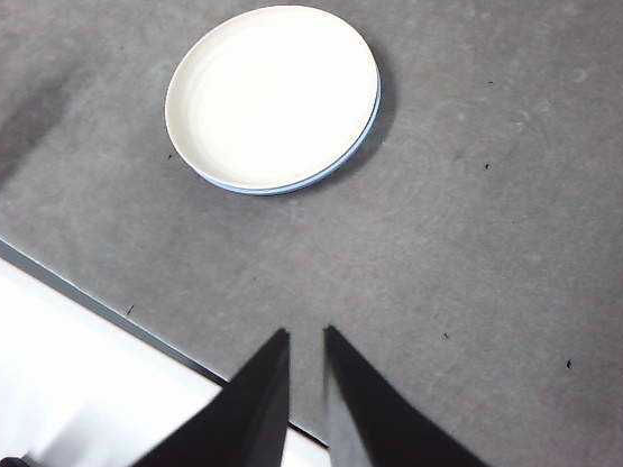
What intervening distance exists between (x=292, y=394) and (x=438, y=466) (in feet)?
1.082

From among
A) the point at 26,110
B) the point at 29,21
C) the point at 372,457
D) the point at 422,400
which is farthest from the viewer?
the point at 29,21

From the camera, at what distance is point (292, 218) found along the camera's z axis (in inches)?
17.56

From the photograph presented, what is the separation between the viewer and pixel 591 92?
0.434 m

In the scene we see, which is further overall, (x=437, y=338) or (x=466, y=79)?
(x=466, y=79)

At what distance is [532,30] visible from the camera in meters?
0.472

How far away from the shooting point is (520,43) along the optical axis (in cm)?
46.9

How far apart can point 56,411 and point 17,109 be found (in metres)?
0.359

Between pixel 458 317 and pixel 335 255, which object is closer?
pixel 458 317

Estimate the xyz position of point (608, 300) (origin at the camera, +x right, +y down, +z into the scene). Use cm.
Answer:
(21.1, 4.7, 36.5)

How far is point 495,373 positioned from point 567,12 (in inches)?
13.41

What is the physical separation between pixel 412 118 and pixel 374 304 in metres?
0.178

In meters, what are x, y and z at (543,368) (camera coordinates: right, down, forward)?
(0.161, 0.094, 0.356)

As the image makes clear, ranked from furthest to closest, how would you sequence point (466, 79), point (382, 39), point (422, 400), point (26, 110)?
point (26, 110) > point (382, 39) > point (466, 79) > point (422, 400)

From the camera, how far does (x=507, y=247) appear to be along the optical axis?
15.54 inches

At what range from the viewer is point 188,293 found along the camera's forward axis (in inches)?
17.30

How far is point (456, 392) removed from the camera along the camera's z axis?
1.188 ft

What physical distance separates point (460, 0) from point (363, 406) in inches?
20.30

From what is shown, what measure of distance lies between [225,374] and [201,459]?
1.135 ft

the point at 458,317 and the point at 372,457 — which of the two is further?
the point at 458,317

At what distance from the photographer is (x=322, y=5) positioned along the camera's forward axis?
0.549 meters

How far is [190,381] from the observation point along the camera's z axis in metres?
0.407

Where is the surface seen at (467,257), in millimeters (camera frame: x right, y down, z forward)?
(122, 19, 398)
